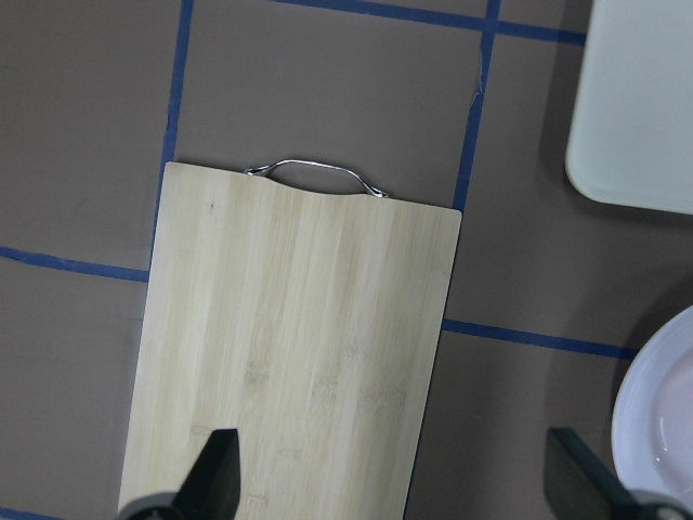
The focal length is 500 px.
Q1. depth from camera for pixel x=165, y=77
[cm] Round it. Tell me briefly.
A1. Along the camera's viewing axis, pixel x=165, y=77 is 41 cm out.

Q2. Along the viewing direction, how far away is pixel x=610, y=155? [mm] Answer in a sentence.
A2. The estimated depth of pixel x=610, y=155 from the camera is 392 mm.

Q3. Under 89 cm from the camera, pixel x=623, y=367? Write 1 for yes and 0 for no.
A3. 1

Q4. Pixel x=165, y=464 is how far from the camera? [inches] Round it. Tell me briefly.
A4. From the lens, pixel x=165, y=464 is about 17 in away.

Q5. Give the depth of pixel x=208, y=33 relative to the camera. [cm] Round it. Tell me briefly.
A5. The depth of pixel x=208, y=33 is 40 cm.

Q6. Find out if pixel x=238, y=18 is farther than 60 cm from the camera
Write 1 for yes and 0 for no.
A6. 0

